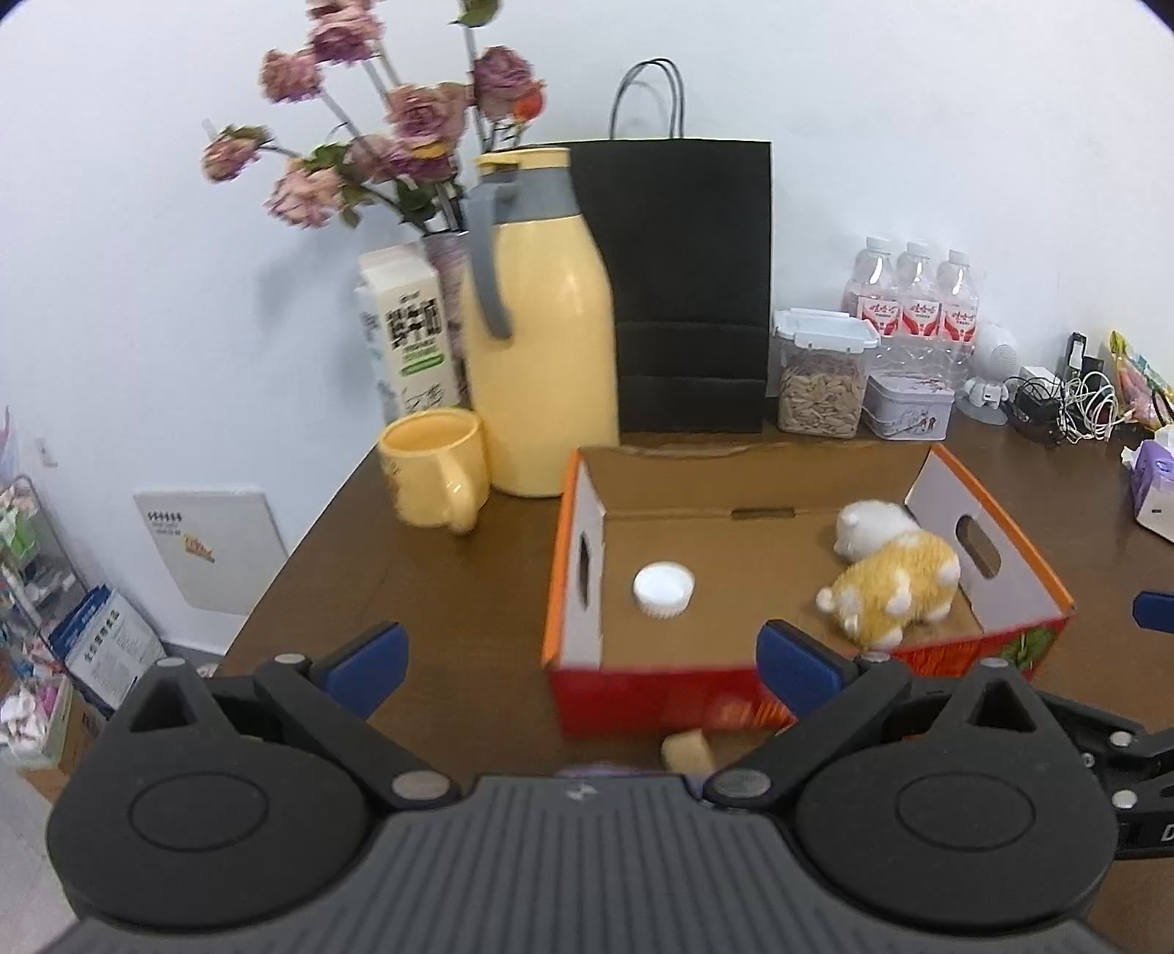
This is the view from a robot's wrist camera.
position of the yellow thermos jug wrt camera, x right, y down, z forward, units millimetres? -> (-38, -162, 422)
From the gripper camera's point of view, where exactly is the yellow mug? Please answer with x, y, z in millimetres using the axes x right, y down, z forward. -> (-134, -10, 456)
